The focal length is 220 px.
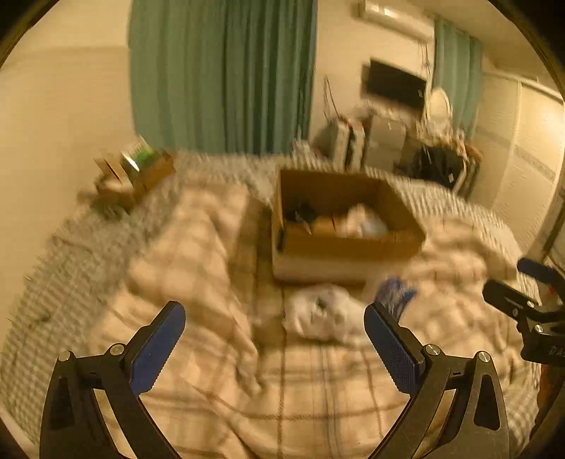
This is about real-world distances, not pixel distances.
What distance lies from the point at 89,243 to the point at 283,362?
0.47 meters

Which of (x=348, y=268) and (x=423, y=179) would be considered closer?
(x=348, y=268)

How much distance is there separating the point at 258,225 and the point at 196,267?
0.469 feet

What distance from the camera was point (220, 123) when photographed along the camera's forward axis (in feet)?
6.43

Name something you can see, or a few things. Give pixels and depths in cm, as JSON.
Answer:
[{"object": "box", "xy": [346, 244], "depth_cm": 25.4}, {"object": "sock", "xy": [318, 314], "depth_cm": 22.0}, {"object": "smaller carton", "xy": [134, 173], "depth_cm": 45.2}, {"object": "bottle", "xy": [396, 297], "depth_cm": 23.4}]

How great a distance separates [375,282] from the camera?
272 millimetres

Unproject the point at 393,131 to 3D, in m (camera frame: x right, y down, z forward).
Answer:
(1.162, -1.074, 1.686)

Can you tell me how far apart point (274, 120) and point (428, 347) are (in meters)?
2.45

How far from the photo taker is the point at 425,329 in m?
0.21

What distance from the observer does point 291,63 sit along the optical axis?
1.71m

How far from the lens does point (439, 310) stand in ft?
0.75

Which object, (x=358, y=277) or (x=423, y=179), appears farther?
(x=423, y=179)

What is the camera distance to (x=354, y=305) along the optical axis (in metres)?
0.23

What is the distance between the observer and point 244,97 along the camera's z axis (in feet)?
6.43

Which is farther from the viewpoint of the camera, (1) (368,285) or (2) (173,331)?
(1) (368,285)

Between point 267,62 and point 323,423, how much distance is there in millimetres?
2566

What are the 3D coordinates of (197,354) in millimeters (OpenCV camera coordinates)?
(-87, 129, 214)

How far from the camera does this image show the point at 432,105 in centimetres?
163.4
